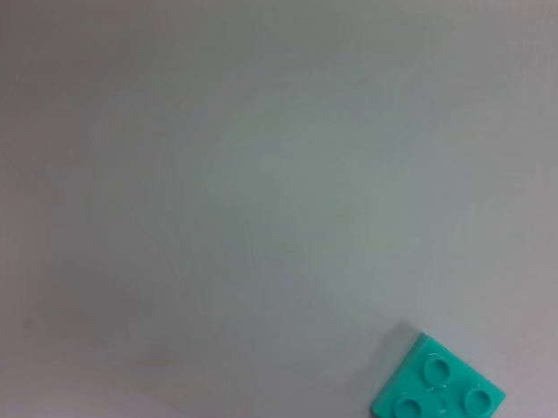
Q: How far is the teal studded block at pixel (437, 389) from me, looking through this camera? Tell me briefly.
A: 18.3 centimetres or so.
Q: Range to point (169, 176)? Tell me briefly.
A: Roughly 19.9 centimetres from the viewpoint.
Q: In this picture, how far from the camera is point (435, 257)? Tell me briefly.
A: Approximately 19.4 centimetres.
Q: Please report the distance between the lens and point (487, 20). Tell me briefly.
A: Maybe 20.3 centimetres.
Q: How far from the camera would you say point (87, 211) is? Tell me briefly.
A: About 19.9 centimetres from the camera.
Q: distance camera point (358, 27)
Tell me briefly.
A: 20.3 centimetres, roughly.
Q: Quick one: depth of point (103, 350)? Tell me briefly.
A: Approximately 19.3 centimetres.
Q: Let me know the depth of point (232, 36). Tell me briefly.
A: About 20.4 centimetres.
